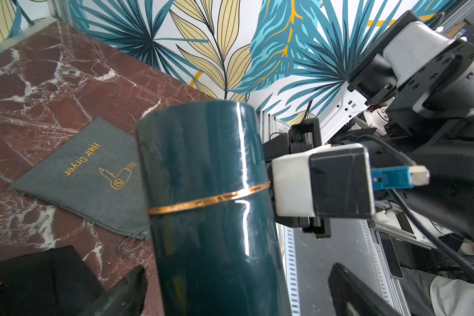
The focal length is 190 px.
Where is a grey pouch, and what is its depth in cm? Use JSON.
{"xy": [87, 178], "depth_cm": 39.3}
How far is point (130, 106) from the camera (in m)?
0.529
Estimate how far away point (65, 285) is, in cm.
22.9
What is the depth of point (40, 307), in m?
0.225
